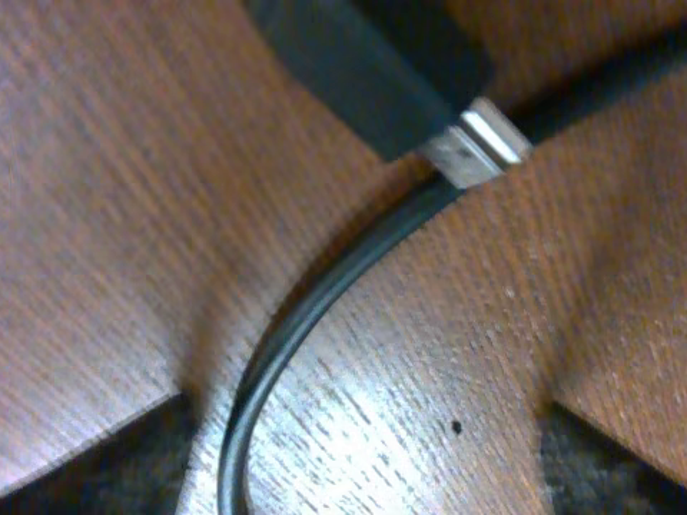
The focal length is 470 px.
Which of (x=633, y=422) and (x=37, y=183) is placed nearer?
(x=37, y=183)

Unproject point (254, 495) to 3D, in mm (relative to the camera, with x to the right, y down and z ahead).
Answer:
(-20, 55, 108)

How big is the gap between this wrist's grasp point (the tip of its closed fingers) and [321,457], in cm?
1.6

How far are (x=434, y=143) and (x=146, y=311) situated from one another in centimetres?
5.9

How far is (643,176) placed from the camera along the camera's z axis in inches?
2.82

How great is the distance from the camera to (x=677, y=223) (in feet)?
0.25

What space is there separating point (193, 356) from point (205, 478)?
0.03 meters

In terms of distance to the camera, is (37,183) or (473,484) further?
(473,484)

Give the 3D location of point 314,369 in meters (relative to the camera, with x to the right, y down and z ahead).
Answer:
(-0.006, 0.022, 0.091)

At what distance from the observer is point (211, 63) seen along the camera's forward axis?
0.221 feet

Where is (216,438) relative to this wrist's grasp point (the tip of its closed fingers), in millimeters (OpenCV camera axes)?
(-32, 5, 5)

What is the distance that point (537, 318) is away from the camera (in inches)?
3.33

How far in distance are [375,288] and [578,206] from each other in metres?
0.04

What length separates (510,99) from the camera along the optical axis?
0.07 metres

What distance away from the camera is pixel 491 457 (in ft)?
0.33

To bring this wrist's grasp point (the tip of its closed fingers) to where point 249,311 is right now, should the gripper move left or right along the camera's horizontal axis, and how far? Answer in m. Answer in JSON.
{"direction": "left", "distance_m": 0.023}

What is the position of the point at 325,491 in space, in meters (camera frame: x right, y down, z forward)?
(-0.004, 0.054, 0.107)

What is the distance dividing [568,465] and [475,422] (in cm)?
2.0

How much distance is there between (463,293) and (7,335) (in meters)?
0.09

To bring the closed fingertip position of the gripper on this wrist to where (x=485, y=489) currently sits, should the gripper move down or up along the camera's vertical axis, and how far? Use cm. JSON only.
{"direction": "down", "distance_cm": 2.1}

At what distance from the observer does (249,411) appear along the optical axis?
0.09 metres

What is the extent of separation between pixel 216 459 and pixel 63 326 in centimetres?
4.2

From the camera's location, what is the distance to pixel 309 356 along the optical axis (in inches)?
3.53

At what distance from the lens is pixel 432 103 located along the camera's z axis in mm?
56
